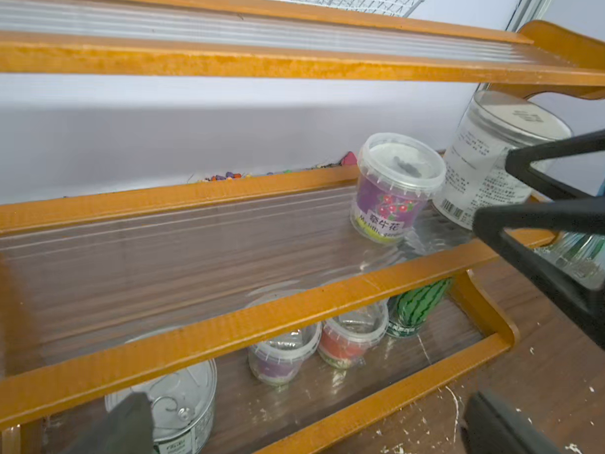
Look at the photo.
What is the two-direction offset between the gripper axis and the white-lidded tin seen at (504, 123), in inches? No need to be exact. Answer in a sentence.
Depth aside, aligning with the white-lidded tin seen at (504, 123) needs a move of 6 in to the right and 1 in up.

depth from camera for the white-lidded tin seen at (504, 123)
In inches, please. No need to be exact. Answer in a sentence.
From the look of it, the white-lidded tin seen at (504, 123) is 10 in from the camera.

